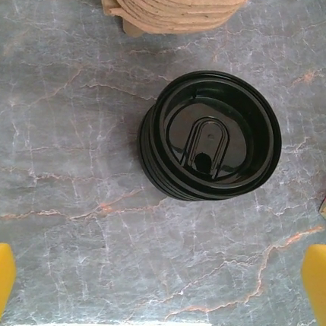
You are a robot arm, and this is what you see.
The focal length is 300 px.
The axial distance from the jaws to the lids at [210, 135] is 133 millimetres.
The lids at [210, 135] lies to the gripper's right.
